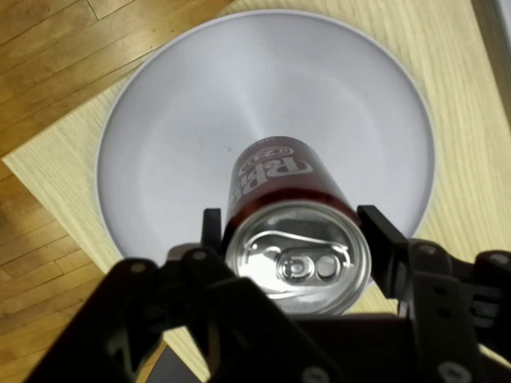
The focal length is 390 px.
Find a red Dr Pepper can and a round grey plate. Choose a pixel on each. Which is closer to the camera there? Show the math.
Red Dr Pepper can: at (296, 248), depth ~ 13.9 cm
Round grey plate: at (272, 72), depth ~ 28.0 cm
Depths: 13.9 < 28.0
Answer: red Dr Pepper can
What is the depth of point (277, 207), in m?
0.138
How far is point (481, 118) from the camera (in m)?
0.298
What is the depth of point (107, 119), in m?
0.279
